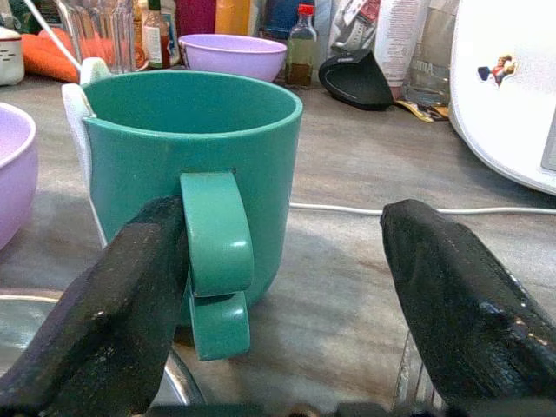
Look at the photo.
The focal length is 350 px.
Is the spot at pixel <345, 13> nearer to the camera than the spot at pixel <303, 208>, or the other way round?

spot at pixel <303, 208>

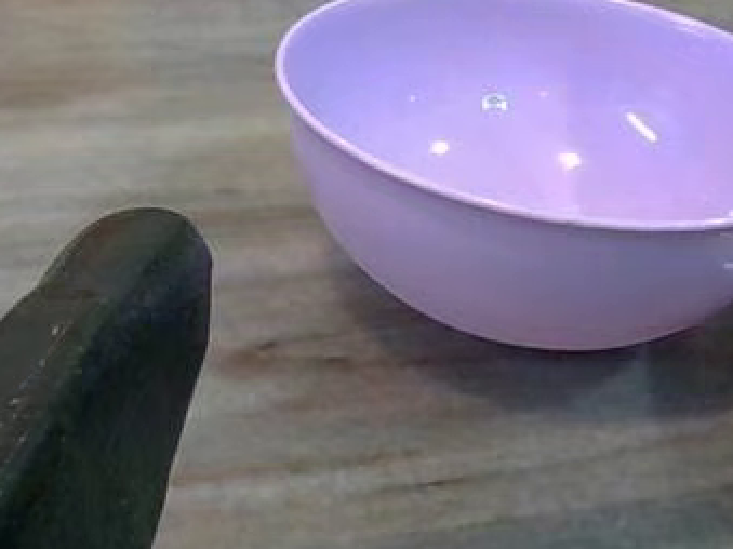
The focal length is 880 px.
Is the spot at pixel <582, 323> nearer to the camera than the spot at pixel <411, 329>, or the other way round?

spot at pixel <582, 323>

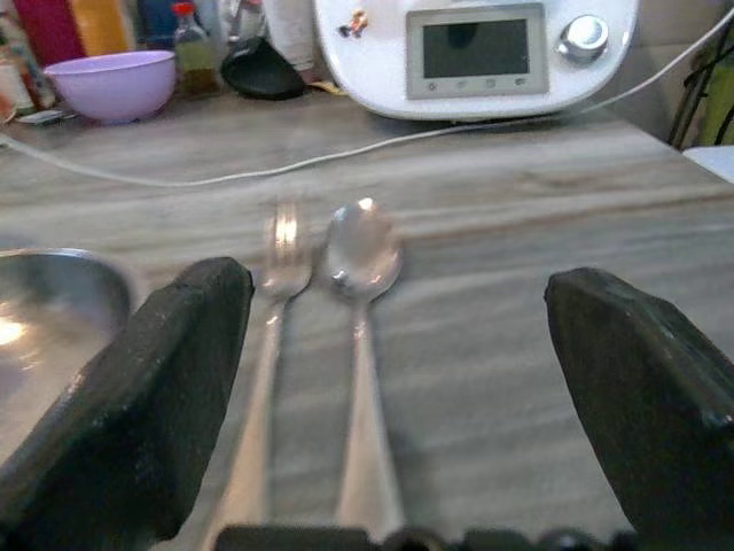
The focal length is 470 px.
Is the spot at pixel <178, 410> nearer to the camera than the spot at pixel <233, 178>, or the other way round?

spot at pixel <178, 410>

